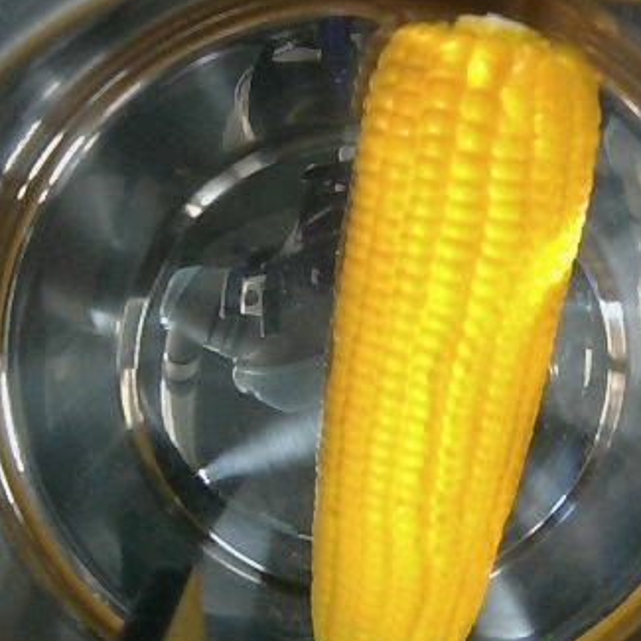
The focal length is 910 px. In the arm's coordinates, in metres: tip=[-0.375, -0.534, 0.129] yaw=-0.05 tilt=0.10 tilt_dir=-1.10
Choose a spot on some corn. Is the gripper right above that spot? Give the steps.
Corn: at (480, 129)
Where the gripper would land: (431, 498)
Gap right in the image: about 0.009 m
Gap up in the image: about 0.079 m
Image right, in the arm's axes = (cos(yaw), sin(yaw)) = (cos(-0.05), sin(-0.05)) = (0.999, -0.050)
Image up, in the arm's axes = (-sin(yaw), cos(yaw)) = (0.050, 0.999)
Move = gap right * image right + gap up * image up = 0.009 * (0.999, -0.050) + 0.079 * (0.050, 0.999) = (0.013, 0.078) m
New position = tip + move = (-0.375, -0.534) + (0.013, 0.078) = (-0.362, -0.456) m
Length of the move = sqrt(0.013^2 + 0.078^2) = 0.079 m
Lined up (within 0.02 m)? 0.079 >= 0.02, so no
